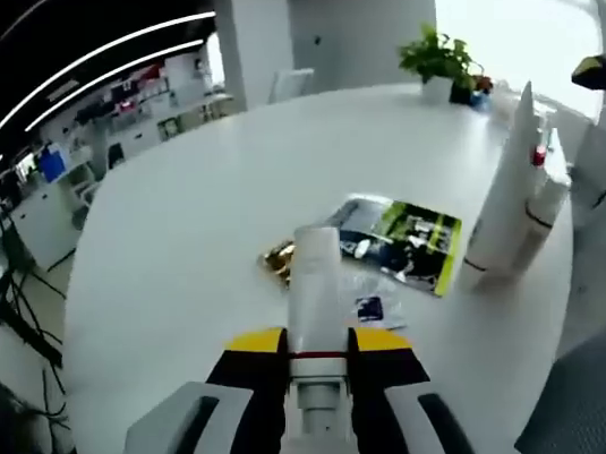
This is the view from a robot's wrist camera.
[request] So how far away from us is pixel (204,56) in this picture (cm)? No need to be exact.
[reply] 379 cm
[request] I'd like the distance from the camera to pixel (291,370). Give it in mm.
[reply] 88 mm
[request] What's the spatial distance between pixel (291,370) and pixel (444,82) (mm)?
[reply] 1097 mm
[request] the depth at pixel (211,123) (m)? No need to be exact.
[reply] 0.88 m
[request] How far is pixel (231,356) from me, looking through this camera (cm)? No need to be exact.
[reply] 8 cm
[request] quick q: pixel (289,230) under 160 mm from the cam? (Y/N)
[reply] N
